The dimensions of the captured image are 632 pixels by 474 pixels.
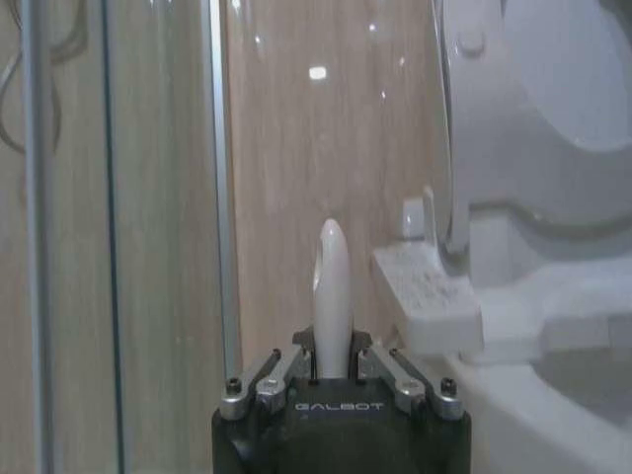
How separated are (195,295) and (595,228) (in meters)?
0.68

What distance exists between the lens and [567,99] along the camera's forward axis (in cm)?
45.7

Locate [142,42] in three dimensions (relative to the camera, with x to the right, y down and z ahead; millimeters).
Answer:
(-422, -363, 777)

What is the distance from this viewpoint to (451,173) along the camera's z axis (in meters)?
0.40

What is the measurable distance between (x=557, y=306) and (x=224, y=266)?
0.59 m

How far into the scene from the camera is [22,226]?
775 millimetres

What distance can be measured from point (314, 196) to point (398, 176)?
194 millimetres

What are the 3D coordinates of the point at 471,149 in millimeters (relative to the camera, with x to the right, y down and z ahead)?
(187, -86, 392)

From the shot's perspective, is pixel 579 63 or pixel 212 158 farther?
pixel 212 158

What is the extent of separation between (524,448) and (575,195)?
0.25 m

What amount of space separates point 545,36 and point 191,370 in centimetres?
76.3

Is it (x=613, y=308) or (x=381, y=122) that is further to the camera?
(x=381, y=122)

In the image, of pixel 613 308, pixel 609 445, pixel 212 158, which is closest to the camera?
pixel 609 445

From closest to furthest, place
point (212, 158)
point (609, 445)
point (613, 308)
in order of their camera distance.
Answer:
point (609, 445)
point (613, 308)
point (212, 158)

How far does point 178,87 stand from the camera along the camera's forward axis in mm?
756

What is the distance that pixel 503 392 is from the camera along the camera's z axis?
314 millimetres

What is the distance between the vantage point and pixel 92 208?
0.76 m

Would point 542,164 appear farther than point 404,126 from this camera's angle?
No

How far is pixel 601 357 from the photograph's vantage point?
1.195 ft

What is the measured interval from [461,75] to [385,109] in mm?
353

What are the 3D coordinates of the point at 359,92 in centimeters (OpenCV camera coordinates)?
(9.7, -26.2, 74.6)

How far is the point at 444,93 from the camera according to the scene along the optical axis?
408mm

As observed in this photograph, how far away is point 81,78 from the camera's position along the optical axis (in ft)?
2.57
